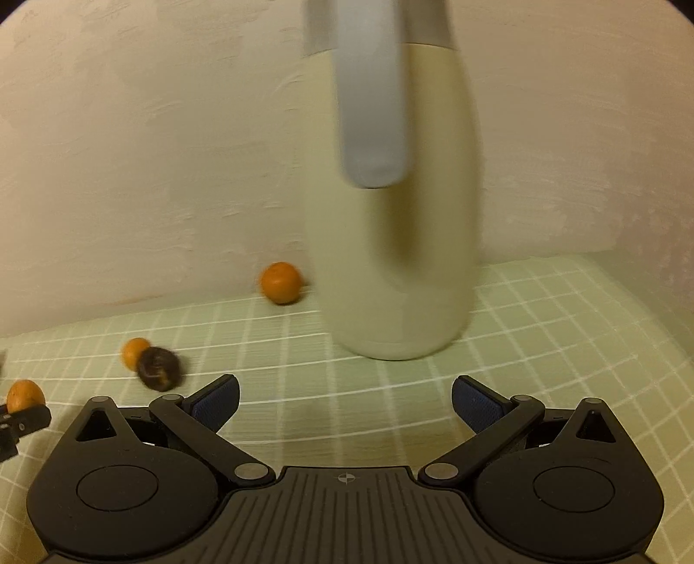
Say whether the spot at (607, 241) sits closer to the lens than the spot at (395, 131) does. No.
In the actual world, the spot at (292, 109) is how far from the spot at (526, 196)? Give it in millimetres. 274
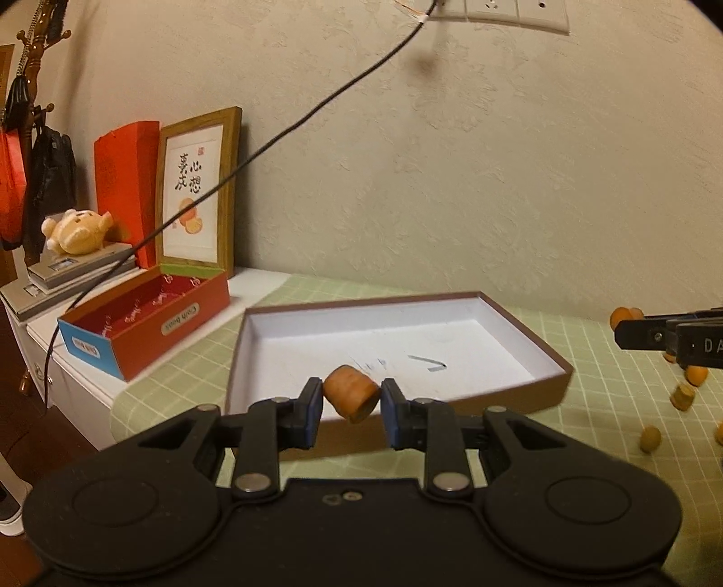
Say whether the spot at (575, 283) sits closer to the lens than the spot at (524, 97) does. No.
In the actual world, the spot at (306, 364) is how far from the spot at (529, 302)? Give it in millimetres. 398
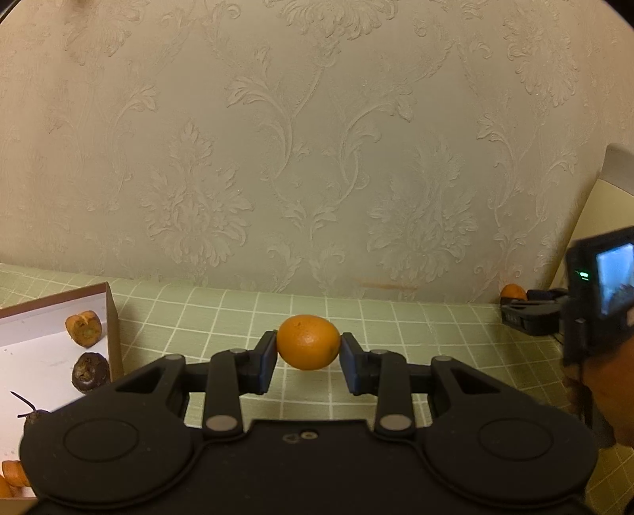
Say whether the spot at (321, 292) sits closer to the lens than the spot at (239, 51) does. No.
In the actual world, the spot at (239, 51) is how far from the spot at (316, 327)? Give it in millimetres. 267
